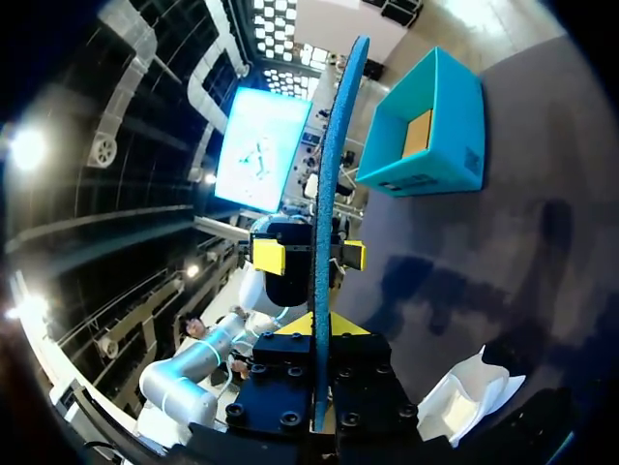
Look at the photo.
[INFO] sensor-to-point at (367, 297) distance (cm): 62.3
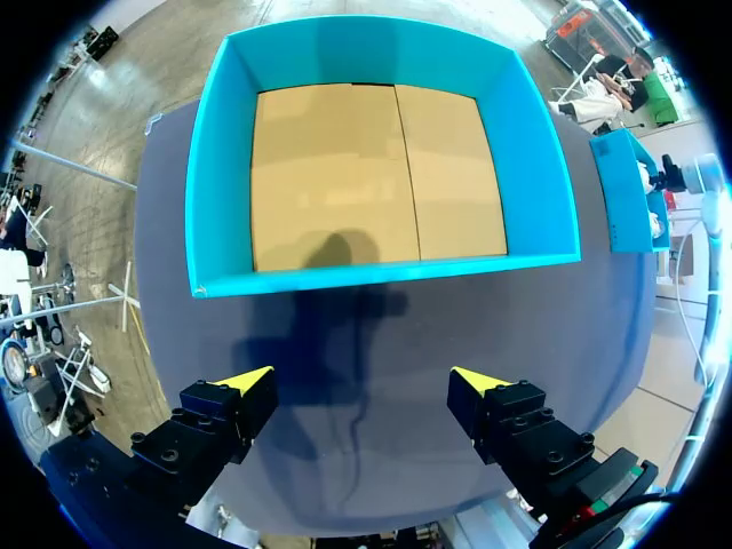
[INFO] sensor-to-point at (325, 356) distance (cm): 30.4
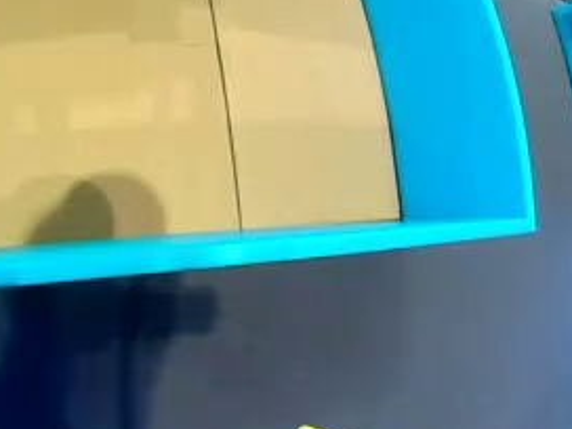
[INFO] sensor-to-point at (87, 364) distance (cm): 26.5
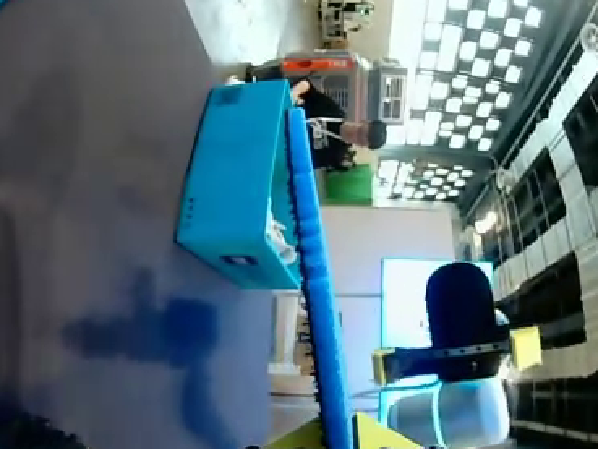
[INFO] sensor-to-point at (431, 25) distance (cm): 588.9
